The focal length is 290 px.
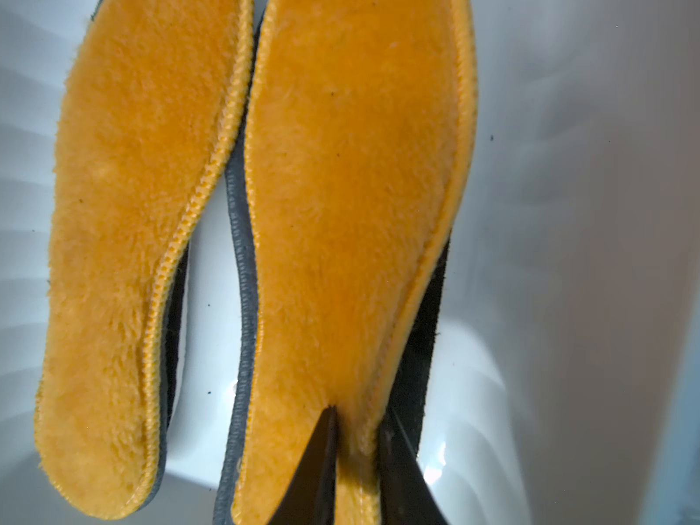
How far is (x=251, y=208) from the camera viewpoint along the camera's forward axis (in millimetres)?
107

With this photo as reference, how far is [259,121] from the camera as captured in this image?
0.344 feet

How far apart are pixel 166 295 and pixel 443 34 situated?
0.12 m

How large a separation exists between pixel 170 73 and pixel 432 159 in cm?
9.8

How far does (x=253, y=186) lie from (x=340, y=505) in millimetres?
97

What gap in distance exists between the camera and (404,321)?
0.09 meters

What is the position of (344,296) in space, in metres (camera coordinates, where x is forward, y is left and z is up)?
(0.091, 0.002, -0.010)

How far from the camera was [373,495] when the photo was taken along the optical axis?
3.12 inches

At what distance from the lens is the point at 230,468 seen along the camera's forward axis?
12.5 cm

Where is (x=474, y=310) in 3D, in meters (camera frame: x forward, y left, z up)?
(0.122, -0.052, -0.019)

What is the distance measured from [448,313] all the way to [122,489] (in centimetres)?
15.1

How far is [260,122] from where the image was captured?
104 mm

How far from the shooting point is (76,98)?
0.373 ft

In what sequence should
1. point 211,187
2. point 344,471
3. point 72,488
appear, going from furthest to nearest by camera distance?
1. point 72,488
2. point 211,187
3. point 344,471

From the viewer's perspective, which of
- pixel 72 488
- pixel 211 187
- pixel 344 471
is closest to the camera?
pixel 344 471

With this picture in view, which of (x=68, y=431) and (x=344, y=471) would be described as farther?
(x=68, y=431)

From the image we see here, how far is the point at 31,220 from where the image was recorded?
0.14 metres

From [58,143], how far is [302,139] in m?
0.10

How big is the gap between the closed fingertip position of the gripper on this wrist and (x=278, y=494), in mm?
39

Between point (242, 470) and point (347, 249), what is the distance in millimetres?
91

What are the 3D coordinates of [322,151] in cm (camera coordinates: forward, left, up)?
(9.5, 0.9, 3.4)

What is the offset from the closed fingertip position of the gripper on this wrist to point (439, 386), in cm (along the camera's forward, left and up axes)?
(3.2, -3.6, -0.1)

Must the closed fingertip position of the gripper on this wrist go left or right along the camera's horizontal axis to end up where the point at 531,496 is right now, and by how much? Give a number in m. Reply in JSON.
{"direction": "right", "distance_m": 0.050}

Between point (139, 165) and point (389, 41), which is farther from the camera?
point (139, 165)

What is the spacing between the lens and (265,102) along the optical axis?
104 millimetres

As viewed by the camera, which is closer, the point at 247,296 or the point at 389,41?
the point at 389,41

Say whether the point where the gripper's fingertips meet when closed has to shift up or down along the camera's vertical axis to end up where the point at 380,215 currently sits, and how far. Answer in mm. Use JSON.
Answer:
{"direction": "up", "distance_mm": 62}
